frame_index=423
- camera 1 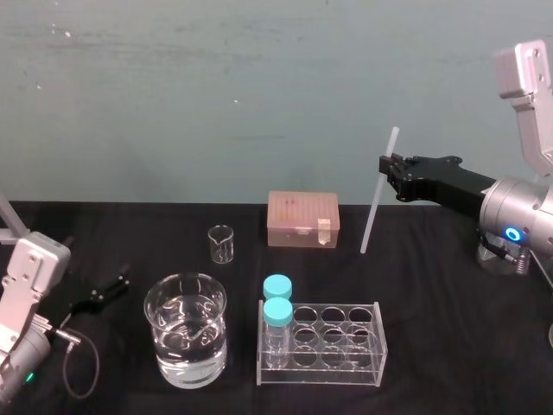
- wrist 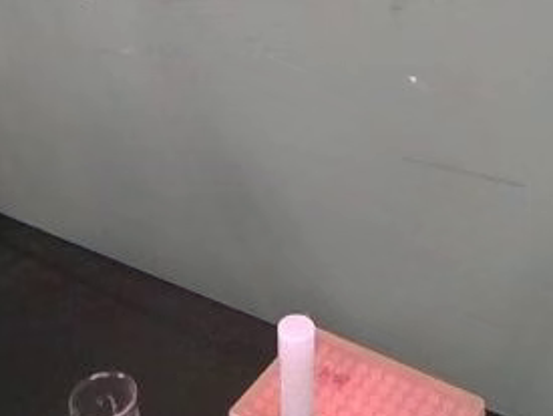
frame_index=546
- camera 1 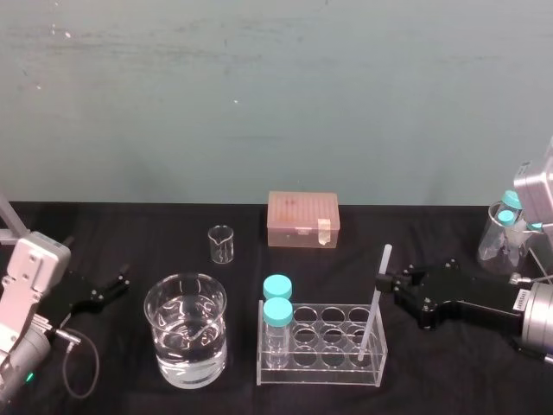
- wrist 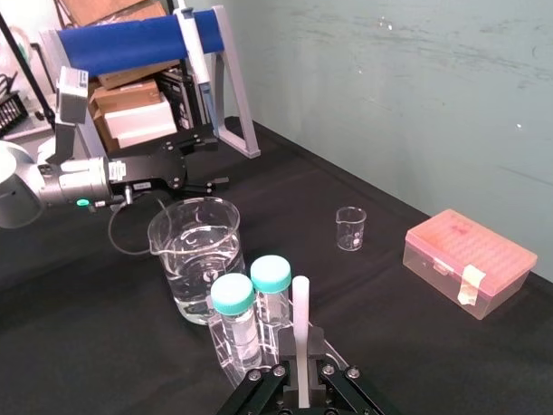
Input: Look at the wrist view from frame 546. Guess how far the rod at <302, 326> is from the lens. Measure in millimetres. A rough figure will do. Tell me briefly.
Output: Somewhere near 157 millimetres.
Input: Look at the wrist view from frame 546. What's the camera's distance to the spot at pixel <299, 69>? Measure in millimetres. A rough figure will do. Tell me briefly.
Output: About 1125 millimetres from the camera.
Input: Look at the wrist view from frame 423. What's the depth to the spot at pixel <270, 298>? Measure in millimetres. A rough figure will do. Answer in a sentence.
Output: The camera is 1030 millimetres from the spot at pixel <270, 298>.
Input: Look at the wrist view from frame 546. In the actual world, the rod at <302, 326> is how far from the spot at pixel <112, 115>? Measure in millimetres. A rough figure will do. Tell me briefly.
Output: 1807 millimetres or so.
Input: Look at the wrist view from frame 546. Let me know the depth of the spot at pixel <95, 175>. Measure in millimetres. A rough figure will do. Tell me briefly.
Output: Maybe 439 millimetres.
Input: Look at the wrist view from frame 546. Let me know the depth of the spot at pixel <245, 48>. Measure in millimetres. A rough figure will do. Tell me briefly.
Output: 1347 millimetres or so.
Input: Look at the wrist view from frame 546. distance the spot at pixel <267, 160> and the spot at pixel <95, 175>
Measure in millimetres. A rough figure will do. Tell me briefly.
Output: Around 360 millimetres.
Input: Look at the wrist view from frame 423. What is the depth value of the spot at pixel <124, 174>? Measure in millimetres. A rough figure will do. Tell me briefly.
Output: Looks like 1052 millimetres.
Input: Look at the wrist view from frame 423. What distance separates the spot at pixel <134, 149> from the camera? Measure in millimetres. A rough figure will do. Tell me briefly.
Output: Estimated at 1012 millimetres.
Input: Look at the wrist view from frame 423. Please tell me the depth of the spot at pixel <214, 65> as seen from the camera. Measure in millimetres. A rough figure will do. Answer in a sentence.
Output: That's 850 millimetres.
